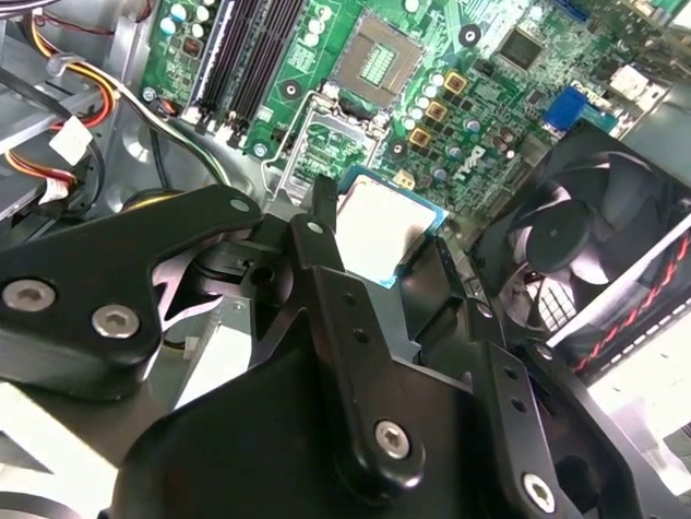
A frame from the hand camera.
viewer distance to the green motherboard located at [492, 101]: 25.9 cm
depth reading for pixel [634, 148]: 22.1 cm
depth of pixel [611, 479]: 8.7 cm
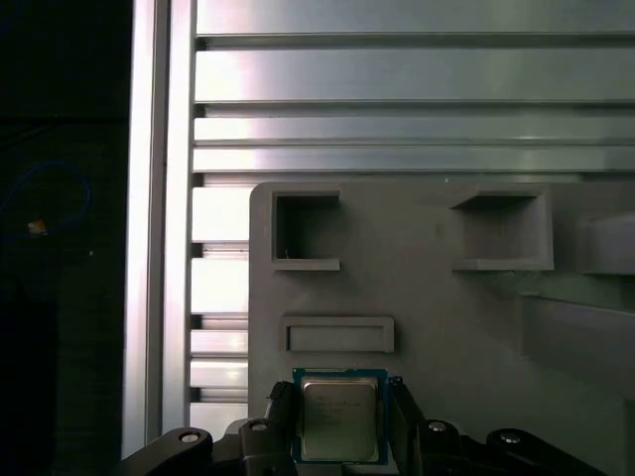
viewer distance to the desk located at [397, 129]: 22.2 cm
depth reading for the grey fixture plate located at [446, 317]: 20.8 cm
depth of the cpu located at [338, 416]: 14.5 cm
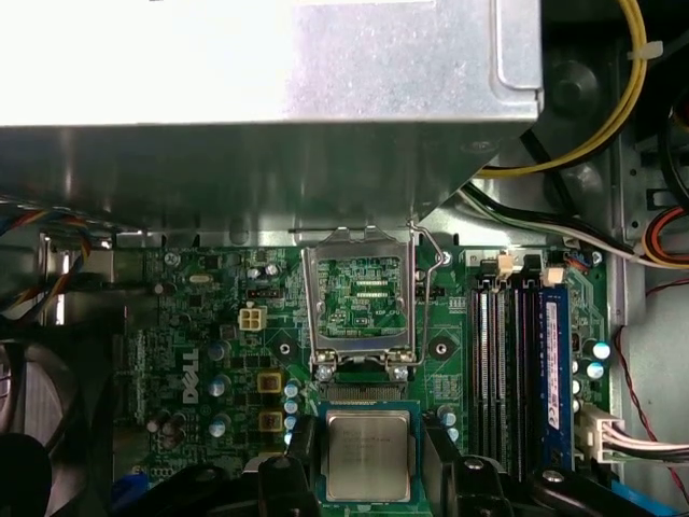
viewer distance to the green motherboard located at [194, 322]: 20.9 cm
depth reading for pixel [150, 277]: 21.0 cm
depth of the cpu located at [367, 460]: 15.0 cm
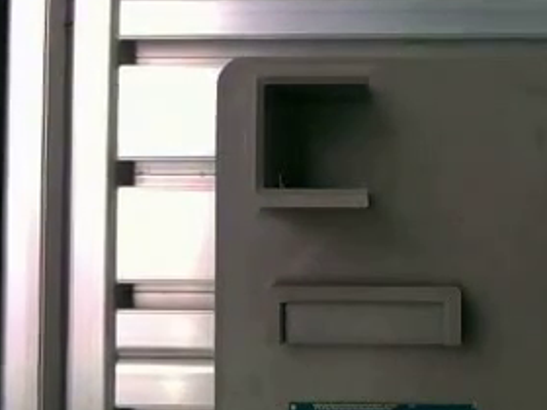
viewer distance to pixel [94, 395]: 26.0 cm
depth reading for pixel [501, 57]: 23.9 cm
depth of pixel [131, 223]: 25.8 cm
